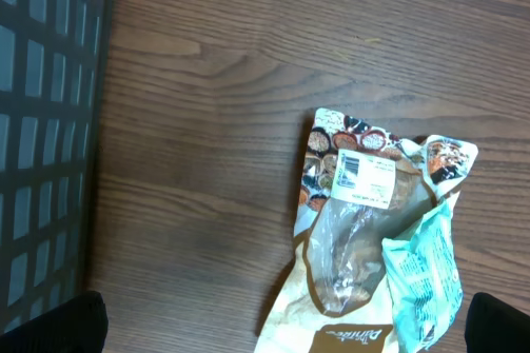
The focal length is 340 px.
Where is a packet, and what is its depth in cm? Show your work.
Location: (366, 309)
Edge pixels: (294, 234), (456, 274)
Size in pixels = sqrt((456 - 294)^2 + (274 - 234)^2) = 167 px
Physical size ≈ 13.8 cm
Distance = focal length * physical size / size in pixels = 340 * 13.8 / 167 = 28.1 cm
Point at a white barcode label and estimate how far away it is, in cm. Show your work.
Location: (362, 184)
Edge pixels: (335, 173), (393, 185)
Size in pixels = sqrt((393 - 335)^2 + (185 - 173)^2) = 59 px
Physical size ≈ 4.9 cm
Distance = focal length * physical size / size in pixels = 340 * 4.9 / 59 = 28.2 cm
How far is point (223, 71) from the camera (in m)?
0.286
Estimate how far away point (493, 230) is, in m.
0.317
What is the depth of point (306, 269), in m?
0.286
